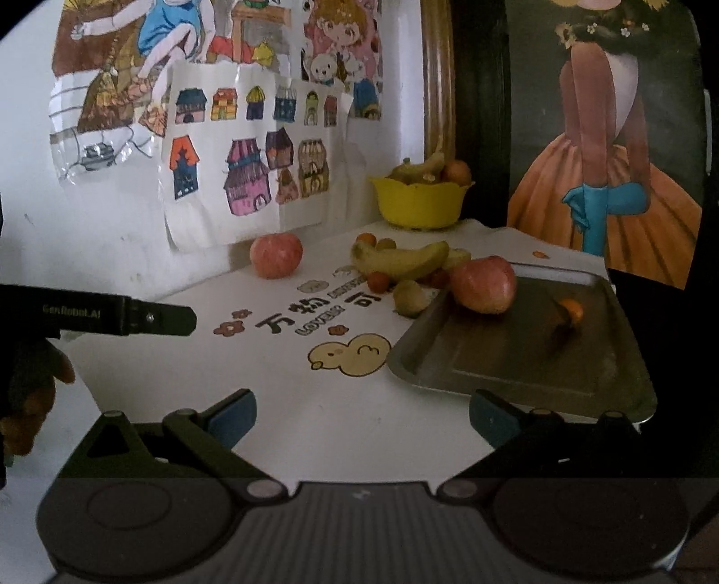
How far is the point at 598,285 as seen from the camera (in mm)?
354

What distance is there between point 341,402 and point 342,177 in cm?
50.1

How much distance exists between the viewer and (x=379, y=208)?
0.725 m

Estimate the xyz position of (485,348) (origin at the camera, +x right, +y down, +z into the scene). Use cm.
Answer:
(10.6, 3.1, 27.0)

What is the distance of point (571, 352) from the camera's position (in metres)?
0.250

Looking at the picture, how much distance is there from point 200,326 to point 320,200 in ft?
1.136

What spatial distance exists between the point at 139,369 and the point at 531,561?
300 mm

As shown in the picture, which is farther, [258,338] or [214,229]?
[214,229]

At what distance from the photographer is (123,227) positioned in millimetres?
306

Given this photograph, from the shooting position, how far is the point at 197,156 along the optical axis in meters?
0.357

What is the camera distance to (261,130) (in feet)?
1.377

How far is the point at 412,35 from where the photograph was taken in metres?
0.595

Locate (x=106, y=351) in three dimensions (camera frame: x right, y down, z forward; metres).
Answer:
(-0.252, 0.039, 0.256)

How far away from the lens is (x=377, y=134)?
2.173 feet

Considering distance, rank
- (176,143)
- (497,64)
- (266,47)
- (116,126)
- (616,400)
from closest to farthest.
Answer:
(616,400) → (116,126) → (176,143) → (266,47) → (497,64)

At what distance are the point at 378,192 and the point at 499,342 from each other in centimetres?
45.2

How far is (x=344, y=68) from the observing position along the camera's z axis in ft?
1.703

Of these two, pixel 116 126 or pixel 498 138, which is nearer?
pixel 116 126

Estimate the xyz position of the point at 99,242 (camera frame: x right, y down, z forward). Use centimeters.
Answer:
(-29.5, -7.8, 28.4)

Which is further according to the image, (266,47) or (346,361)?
(266,47)

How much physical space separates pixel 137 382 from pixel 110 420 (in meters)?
0.193

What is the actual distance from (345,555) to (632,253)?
0.998 meters

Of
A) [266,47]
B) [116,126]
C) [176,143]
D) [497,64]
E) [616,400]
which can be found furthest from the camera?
[497,64]
